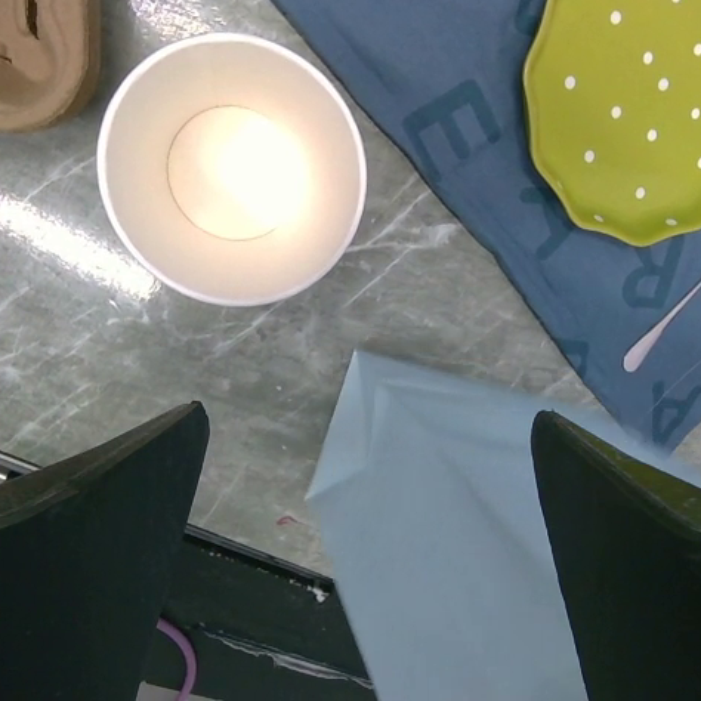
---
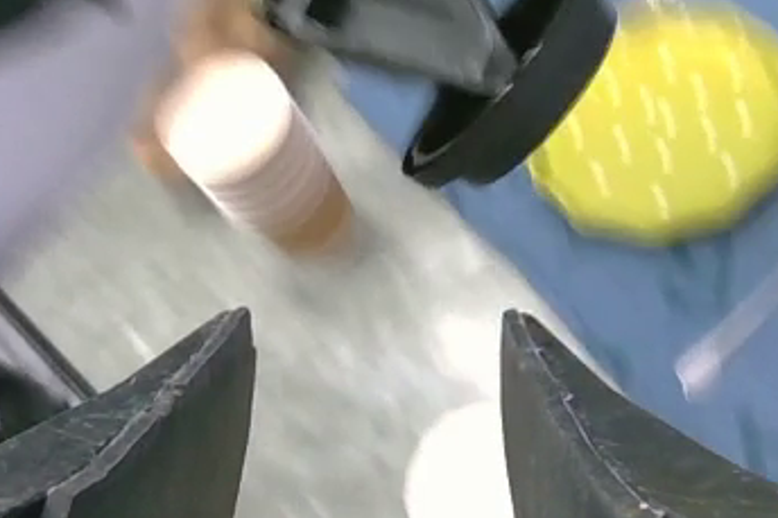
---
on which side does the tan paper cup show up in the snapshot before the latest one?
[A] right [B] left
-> B
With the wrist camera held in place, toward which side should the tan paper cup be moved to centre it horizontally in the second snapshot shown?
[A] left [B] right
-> B
